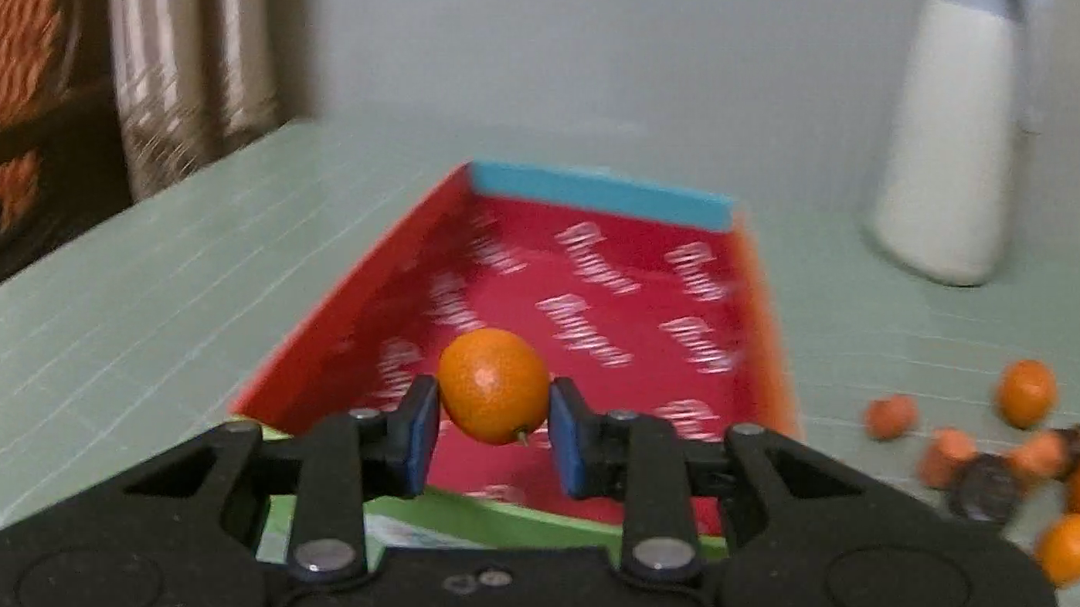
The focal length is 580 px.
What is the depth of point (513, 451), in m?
0.22
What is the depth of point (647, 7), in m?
0.49
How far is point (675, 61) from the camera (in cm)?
50.1
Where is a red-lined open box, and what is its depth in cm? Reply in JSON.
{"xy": [604, 286], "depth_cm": 32.9}
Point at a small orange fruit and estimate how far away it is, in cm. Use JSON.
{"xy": [494, 384], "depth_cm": 13.6}
